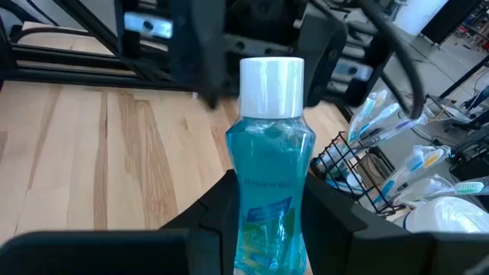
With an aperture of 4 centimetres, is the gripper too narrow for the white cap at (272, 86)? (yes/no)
no

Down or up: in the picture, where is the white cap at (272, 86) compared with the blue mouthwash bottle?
up

